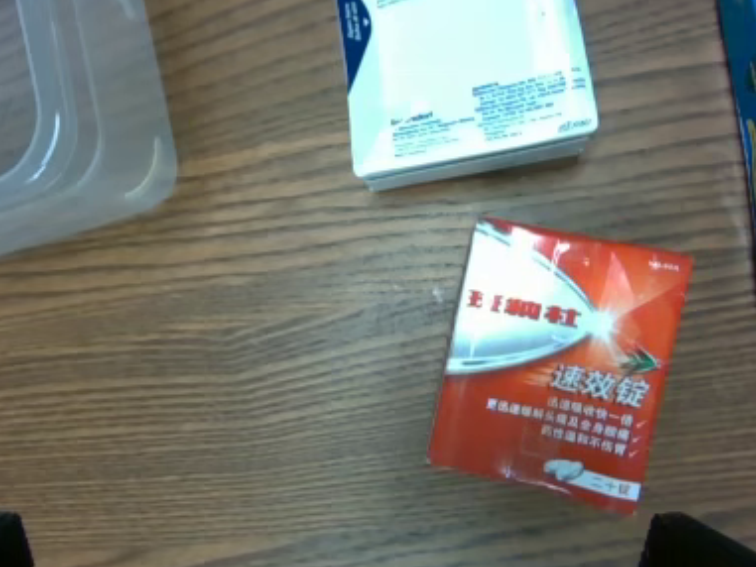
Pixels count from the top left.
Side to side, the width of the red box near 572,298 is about 68 mm.
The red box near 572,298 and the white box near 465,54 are 87 mm apart.
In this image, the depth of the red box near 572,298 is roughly 209 mm.
